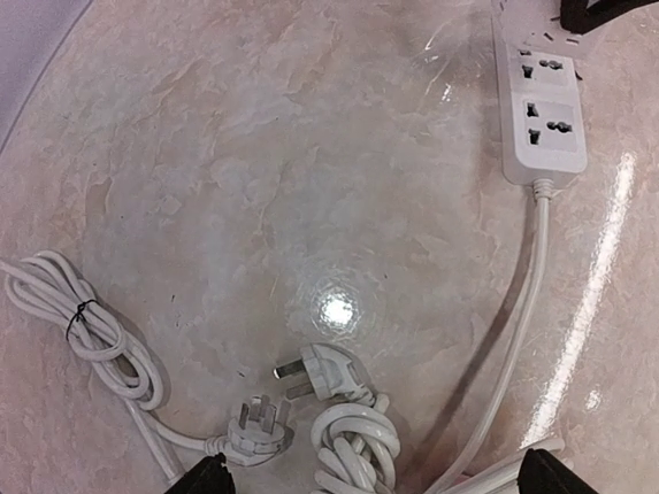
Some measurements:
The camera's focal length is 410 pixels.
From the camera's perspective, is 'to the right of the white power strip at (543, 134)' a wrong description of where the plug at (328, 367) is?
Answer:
Yes
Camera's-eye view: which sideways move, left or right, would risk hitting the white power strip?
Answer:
Right
